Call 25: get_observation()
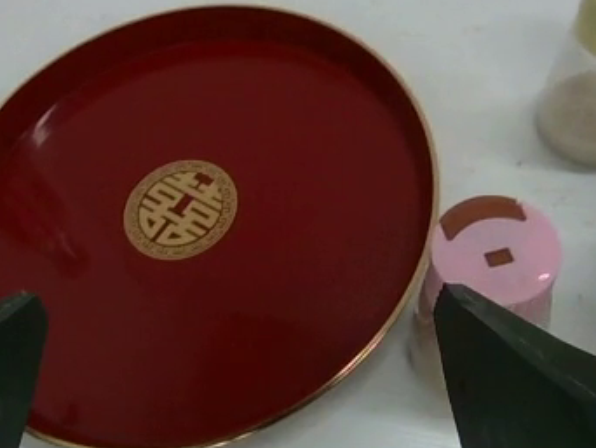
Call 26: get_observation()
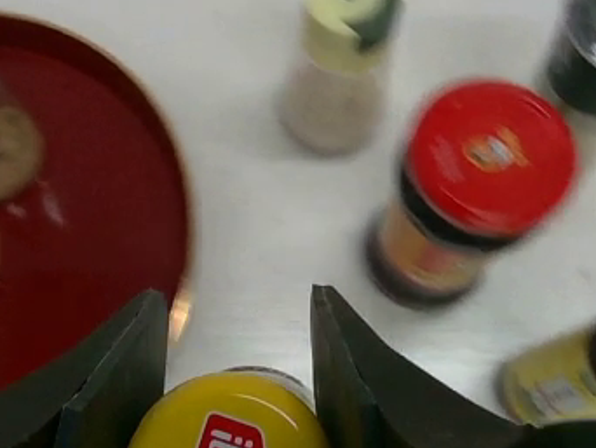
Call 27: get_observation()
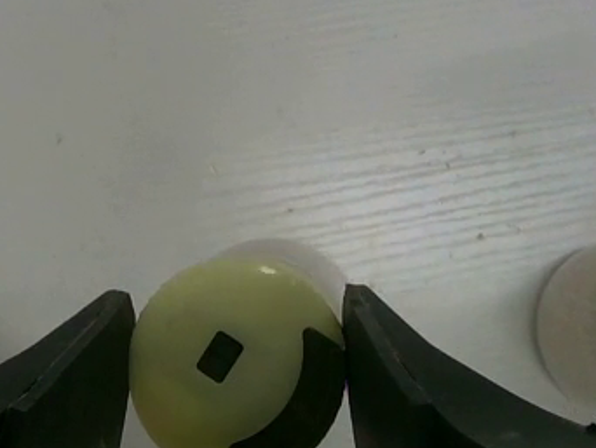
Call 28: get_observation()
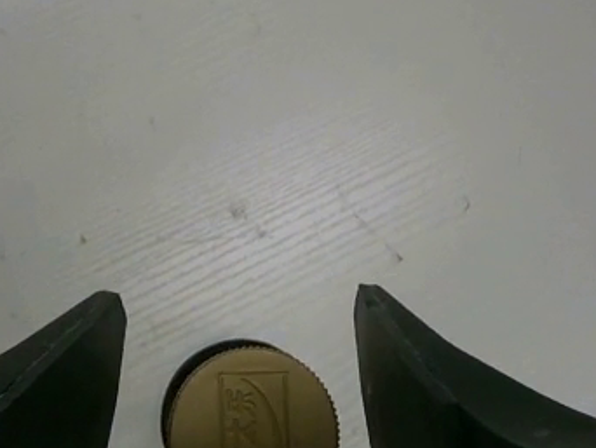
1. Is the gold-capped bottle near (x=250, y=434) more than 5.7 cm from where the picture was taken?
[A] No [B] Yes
B
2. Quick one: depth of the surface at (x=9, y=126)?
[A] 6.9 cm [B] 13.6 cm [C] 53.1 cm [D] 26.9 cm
D
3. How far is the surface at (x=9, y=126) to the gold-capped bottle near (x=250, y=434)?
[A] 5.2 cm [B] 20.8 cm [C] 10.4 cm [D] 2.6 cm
B
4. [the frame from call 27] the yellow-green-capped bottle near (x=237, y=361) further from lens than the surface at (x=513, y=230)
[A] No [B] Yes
A
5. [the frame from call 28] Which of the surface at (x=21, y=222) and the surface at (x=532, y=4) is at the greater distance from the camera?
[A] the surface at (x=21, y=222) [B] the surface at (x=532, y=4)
B
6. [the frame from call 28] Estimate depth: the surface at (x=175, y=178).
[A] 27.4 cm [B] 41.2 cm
A
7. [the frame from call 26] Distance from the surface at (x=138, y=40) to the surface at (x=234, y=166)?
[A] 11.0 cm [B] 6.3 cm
A
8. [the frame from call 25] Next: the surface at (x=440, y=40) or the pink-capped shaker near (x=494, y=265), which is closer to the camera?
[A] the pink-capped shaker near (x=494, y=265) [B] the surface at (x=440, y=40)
A
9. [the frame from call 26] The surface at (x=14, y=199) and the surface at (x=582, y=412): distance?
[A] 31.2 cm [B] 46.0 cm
A
